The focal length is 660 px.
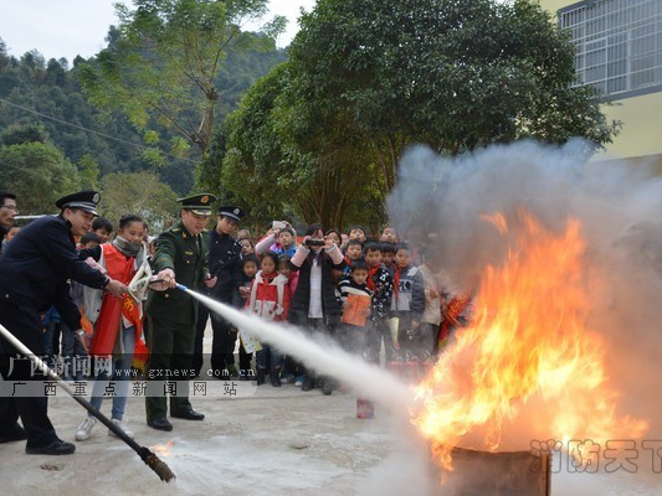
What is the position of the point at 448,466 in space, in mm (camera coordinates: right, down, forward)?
(743, 1381, 4182)

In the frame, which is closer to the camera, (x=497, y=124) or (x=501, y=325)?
(x=501, y=325)

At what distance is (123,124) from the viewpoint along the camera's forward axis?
63.0 m

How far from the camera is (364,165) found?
19.4m

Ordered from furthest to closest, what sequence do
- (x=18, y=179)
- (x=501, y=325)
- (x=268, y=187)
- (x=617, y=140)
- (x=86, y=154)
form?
(x=86, y=154) → (x=18, y=179) → (x=268, y=187) → (x=617, y=140) → (x=501, y=325)

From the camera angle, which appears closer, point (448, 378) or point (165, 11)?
point (448, 378)

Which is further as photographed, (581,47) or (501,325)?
(581,47)

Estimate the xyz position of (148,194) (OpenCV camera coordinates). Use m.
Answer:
(-10.20, -3.02, 36.89)

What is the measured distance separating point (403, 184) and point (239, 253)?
3.64 metres

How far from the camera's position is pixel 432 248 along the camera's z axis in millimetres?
6139

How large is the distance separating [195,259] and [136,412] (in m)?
1.89

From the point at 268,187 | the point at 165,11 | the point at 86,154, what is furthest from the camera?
the point at 86,154

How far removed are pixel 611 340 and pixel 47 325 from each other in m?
7.05

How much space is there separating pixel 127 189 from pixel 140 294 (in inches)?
1278

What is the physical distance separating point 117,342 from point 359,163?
13028mm

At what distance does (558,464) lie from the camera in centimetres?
537

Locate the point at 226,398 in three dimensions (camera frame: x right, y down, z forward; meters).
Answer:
(-1.24, 1.79, 7.87)

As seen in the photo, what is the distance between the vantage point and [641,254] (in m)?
5.42

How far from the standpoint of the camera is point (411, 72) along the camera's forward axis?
41.5 feet

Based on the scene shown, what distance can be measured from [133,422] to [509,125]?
28.0 feet

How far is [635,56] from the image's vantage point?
697cm

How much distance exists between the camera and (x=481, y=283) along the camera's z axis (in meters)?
5.06

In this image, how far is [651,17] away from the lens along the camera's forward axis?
6528 mm
